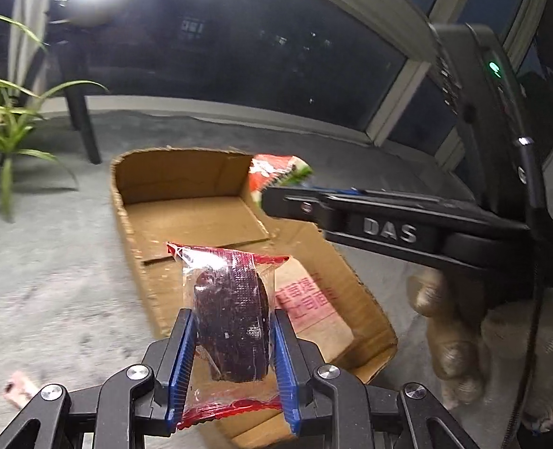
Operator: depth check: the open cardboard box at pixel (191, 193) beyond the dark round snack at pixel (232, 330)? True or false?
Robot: True
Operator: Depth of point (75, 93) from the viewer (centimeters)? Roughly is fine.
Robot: Around 23 centimeters.
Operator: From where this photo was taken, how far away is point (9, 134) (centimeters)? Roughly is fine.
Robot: Estimated at 17 centimeters.
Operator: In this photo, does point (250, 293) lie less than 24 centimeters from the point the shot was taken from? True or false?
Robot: True
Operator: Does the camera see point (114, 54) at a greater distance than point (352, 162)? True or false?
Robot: False
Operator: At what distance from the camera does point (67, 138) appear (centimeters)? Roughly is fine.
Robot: Roughly 30 centimeters.
